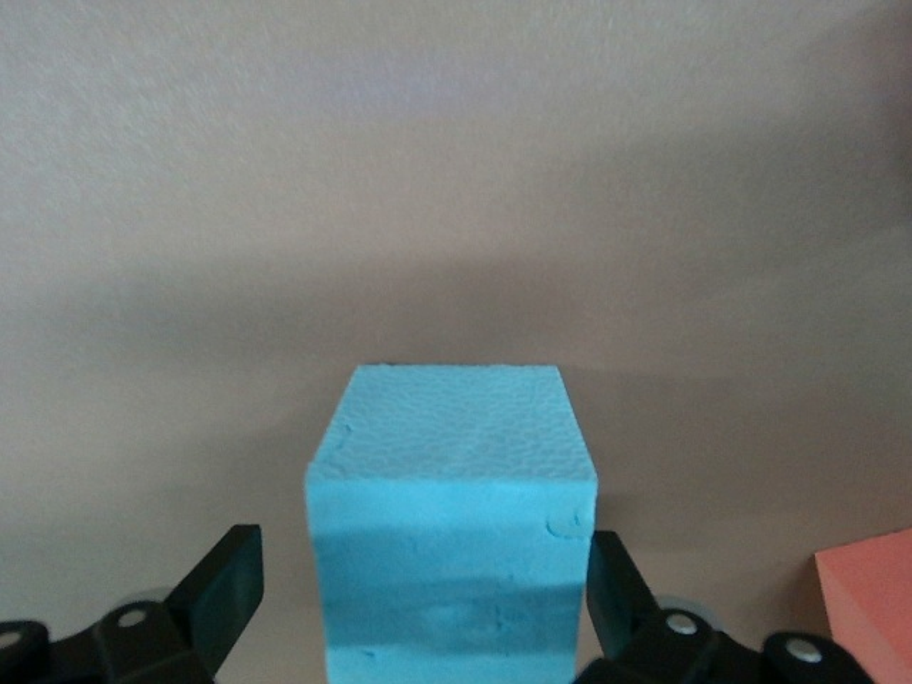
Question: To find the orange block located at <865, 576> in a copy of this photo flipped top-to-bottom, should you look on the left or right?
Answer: Right.

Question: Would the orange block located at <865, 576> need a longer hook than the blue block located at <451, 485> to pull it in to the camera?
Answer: Yes.

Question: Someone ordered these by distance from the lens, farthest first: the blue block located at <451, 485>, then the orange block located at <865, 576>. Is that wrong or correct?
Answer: Wrong.

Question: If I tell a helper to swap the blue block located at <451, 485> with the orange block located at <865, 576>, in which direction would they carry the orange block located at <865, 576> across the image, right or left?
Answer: Left.

